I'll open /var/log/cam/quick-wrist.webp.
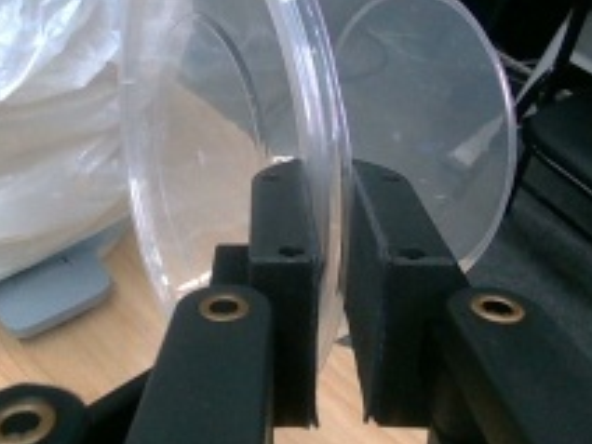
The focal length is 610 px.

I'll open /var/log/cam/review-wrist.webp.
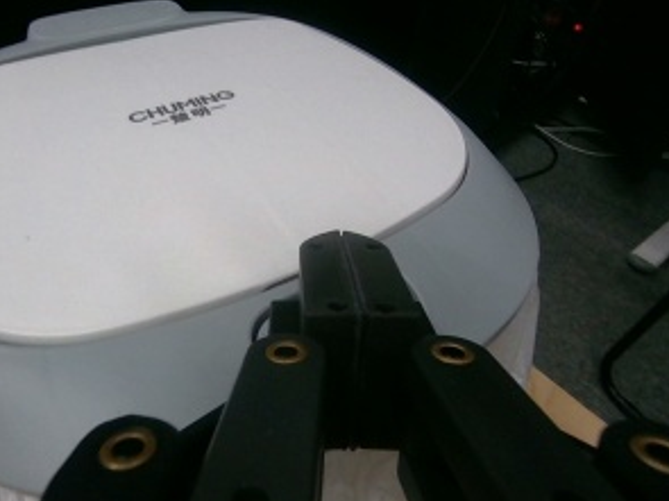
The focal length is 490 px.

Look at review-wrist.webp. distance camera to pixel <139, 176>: 13.8 centimeters
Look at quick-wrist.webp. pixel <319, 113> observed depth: 9.5 centimeters
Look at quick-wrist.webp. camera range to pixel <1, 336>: 35.6 centimeters
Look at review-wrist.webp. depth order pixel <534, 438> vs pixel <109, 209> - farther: pixel <109, 209>
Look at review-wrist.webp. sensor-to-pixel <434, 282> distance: 12.4 centimeters
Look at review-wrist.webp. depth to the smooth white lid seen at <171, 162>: 14.4 centimeters
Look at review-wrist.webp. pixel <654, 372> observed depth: 114.1 centimeters
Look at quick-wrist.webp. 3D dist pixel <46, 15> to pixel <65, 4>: 0.9 centimeters
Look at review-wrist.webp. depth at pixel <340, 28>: 142.9 centimeters
